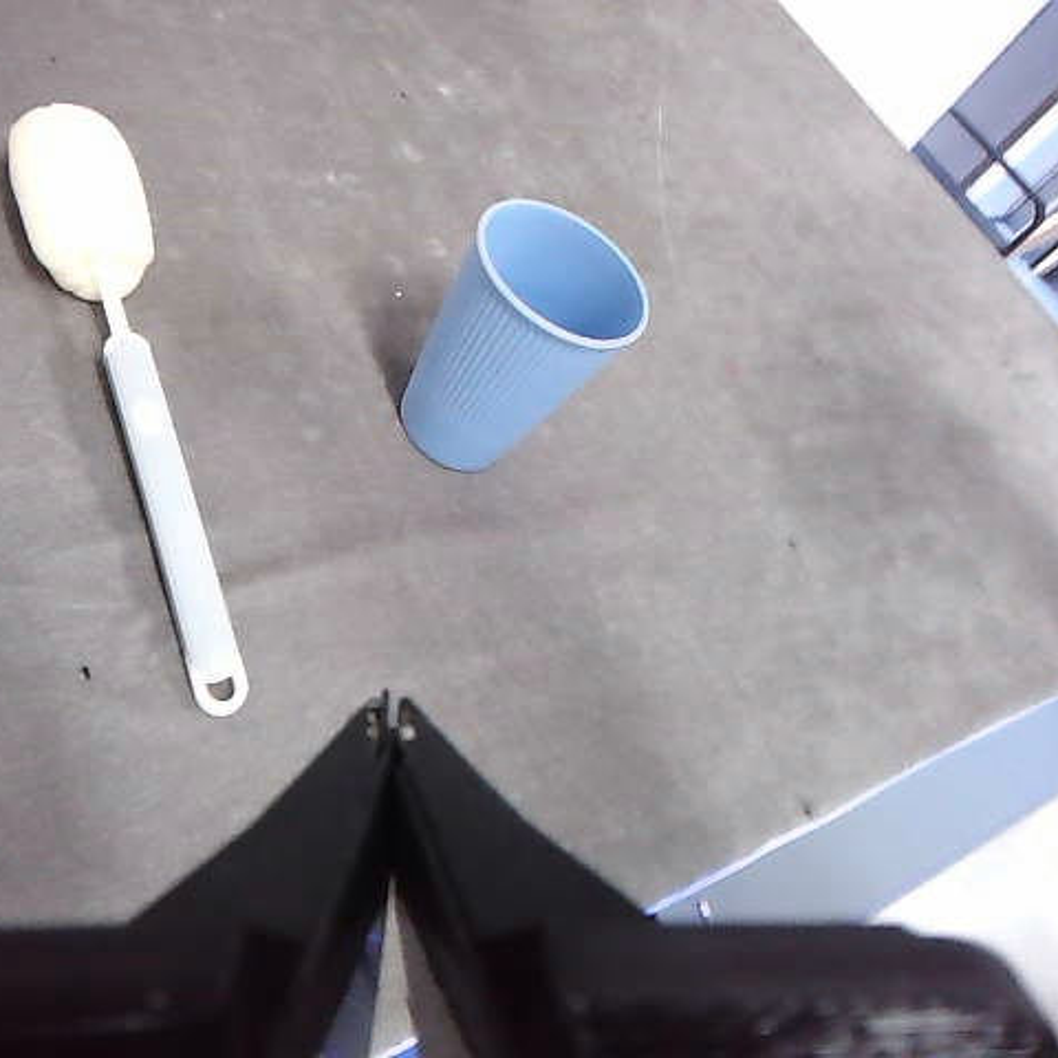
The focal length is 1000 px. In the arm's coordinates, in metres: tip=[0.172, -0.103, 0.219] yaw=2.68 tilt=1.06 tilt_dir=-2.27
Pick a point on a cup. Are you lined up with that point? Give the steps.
Cup: pixel (525, 336)
Going straight down, the gripper lands at: (104, 1044)
Error right in the picture ≈ 0.105 m
Error up in the picture ≈ 0.242 m
Picture right, in the arm's axes = (cos(yaw), sin(yaw)) = (cos(2.68), sin(2.68)) = (-0.895, 0.445)
Picture up, in the arm's axes = (-sin(yaw), cos(yaw)) = (-0.445, -0.895)
Move = error right * picture right + error up * picture up = 0.105 * (-0.895, 0.445) + 0.242 * (-0.445, -0.895) = (-0.202, -0.170) m
Target = tip + move = (0.172, -0.103) + (-0.202, -0.170) = (-0.030, -0.273) m
Distance to move = sqrt((-0.202)^2 + (-0.170)^2) = 0.264 m
Lined up (within 0.02 m)? 0.264 >= 0.02, so no
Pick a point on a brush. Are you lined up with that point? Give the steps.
Brush: pixel (142, 422)
Going straight down, the gripper lands at: (104, 1044)
Error right in the picture ≈ -0.028 m (measured in the arm's xy plane; from this camera angle, the point appears right of the landing spot)
Error up in the picture ≈ 0.215 m
Picture right, in the arm's axes = (cos(yaw), sin(yaw)) = (cos(2.68), sin(2.68)) = (-0.895, 0.445)
Picture up, in the arm's axes = (-sin(yaw), cos(yaw)) = (-0.445, -0.895)
Move = error right * picture right + error up * picture up = -0.028 * (-0.895, 0.445) + 0.215 * (-0.445, -0.895) = (-0.071, -0.205) m
Target = tip + move = (0.172, -0.103) + (-0.071, -0.205) = (0.101, -0.308) m
Distance to move = sqrt((-0.071)^2 + (-0.205)^2) = 0.217 m
Lined up (within 0.02 m)? 0.217 >= 0.02, so no
